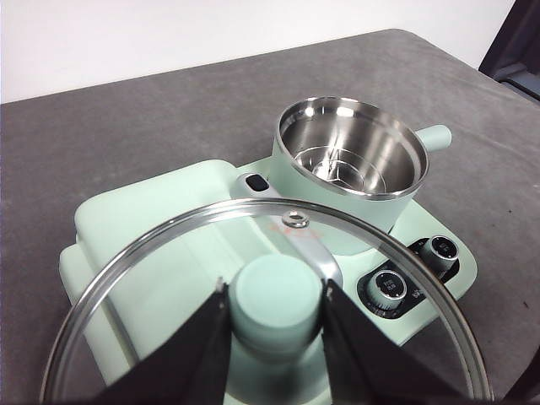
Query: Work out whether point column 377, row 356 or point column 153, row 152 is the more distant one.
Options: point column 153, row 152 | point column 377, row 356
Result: point column 153, row 152
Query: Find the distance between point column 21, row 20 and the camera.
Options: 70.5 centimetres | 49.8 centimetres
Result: 49.8 centimetres
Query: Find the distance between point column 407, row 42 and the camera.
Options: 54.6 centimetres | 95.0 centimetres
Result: 95.0 centimetres
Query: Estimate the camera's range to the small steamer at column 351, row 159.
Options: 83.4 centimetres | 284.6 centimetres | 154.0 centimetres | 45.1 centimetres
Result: 45.1 centimetres
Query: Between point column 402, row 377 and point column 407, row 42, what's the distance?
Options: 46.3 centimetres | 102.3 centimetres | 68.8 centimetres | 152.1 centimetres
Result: 102.3 centimetres
